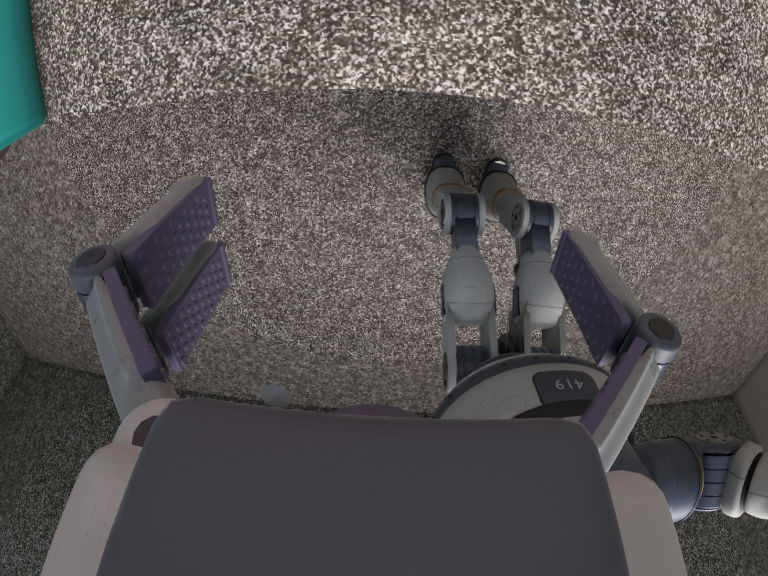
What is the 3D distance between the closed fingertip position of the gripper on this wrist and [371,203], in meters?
1.140

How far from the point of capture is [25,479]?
1324 millimetres

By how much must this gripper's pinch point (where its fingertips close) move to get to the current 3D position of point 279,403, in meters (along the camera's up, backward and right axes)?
(-0.026, 0.105, -0.009)

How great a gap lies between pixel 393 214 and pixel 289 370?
958mm

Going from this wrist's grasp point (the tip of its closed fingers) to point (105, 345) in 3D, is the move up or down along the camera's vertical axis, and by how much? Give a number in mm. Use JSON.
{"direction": "down", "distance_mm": 28}

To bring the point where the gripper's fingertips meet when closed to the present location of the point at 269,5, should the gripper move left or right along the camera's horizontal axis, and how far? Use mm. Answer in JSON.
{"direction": "left", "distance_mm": 96}

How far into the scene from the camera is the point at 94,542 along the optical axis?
2.9 centimetres

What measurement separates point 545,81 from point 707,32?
0.637 ft

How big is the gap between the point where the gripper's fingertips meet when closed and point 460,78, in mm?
233

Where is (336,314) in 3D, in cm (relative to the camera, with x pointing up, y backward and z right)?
(-10.6, -155.3, -19.1)

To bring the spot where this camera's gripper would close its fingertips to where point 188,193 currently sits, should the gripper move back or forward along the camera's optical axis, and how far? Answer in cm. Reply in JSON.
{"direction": "back", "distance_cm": 2.4}

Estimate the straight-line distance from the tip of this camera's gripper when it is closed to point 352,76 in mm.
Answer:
229

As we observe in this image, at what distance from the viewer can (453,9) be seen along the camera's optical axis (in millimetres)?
253

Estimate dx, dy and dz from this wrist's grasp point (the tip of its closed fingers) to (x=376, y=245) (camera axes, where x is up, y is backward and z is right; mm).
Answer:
(130, -1211, -28)

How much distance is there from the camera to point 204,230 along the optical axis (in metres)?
0.118

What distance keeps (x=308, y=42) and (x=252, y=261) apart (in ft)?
3.977

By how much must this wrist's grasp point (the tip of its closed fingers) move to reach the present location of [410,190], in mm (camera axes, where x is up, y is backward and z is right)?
(292, -1076, 82)

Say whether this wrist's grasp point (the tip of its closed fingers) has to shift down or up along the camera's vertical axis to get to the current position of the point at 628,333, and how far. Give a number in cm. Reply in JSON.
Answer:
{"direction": "down", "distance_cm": 3.0}

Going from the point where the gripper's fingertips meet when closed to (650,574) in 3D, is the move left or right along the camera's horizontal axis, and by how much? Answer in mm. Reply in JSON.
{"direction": "right", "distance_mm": 28}

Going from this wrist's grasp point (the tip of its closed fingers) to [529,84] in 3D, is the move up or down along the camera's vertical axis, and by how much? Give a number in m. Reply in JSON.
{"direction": "up", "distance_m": 0.158}
